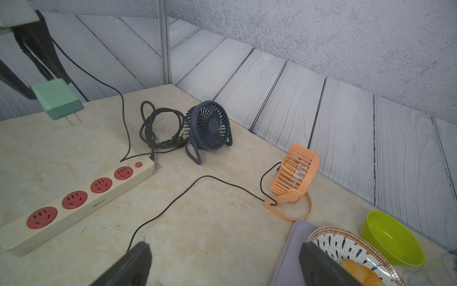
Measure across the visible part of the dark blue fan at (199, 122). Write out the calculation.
Physical size ≈ 12.2 cm
Edges: (191, 108), (216, 149)
Size in pixels = √((216 - 191)² + (149 - 108)²) = 48 px
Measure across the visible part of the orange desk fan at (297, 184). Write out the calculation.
Physical size ≈ 16.0 cm
Edges: (281, 218), (313, 152)
Size in pixels = √((313 - 281)² + (218 - 152)²) = 73 px
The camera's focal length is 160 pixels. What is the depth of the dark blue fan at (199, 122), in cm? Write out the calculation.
Depth = focal length · physical size / size in pixels = 160 · 12.2 / 48 = 40.7 cm
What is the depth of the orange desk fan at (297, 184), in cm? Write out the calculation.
Depth = focal length · physical size / size in pixels = 160 · 16.0 / 73 = 35.1 cm
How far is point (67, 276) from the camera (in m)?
0.246
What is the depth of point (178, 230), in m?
0.321
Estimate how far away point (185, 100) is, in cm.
68.3
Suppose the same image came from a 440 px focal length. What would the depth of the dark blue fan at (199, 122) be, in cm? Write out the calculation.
Depth = focal length · physical size / size in pixels = 440 · 12.2 / 48 = 111.8 cm
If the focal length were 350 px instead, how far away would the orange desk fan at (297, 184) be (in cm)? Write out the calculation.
Depth = focal length · physical size / size in pixels = 350 · 16.0 / 73 = 76.7 cm
